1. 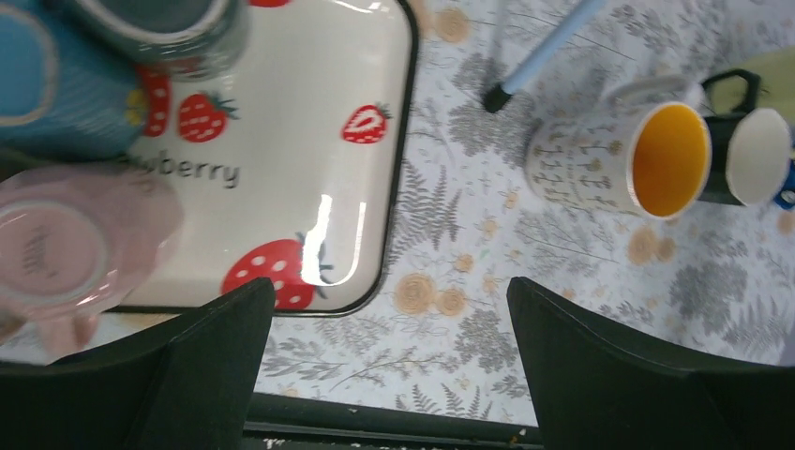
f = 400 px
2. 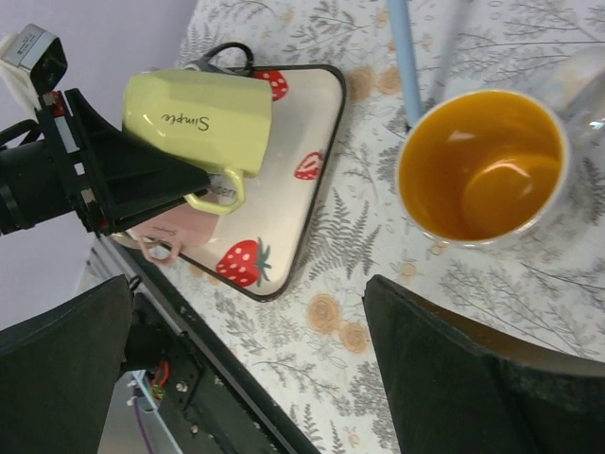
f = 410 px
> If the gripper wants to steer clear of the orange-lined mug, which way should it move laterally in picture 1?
Left
